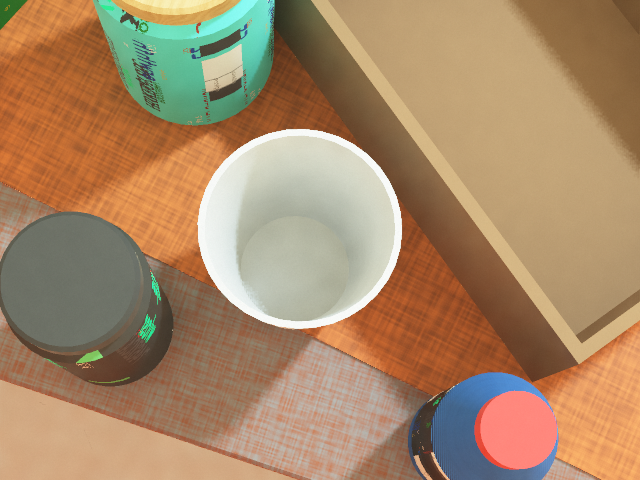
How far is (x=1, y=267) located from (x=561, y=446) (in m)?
0.30

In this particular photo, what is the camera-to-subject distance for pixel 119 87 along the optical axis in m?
0.61

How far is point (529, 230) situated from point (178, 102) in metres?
0.19

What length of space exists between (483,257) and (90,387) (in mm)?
209

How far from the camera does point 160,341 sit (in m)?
0.54

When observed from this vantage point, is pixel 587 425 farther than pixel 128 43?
Yes

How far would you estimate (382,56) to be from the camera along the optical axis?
0.61m

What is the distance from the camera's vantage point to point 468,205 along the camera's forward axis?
50.9 cm

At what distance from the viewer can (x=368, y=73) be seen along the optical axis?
520 millimetres

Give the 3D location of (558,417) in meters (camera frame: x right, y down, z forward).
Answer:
(0.122, 0.091, 0.581)

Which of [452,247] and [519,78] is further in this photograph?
[519,78]

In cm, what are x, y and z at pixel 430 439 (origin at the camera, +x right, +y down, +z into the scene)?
(4.8, 8.7, 49.5)

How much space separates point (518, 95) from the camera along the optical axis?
61.4cm

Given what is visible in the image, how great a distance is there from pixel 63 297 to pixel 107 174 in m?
0.16

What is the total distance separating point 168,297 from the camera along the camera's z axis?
587mm

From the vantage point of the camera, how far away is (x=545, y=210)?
0.60 m

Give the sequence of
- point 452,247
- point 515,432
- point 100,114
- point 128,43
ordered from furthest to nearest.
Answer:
1. point 100,114
2. point 452,247
3. point 128,43
4. point 515,432
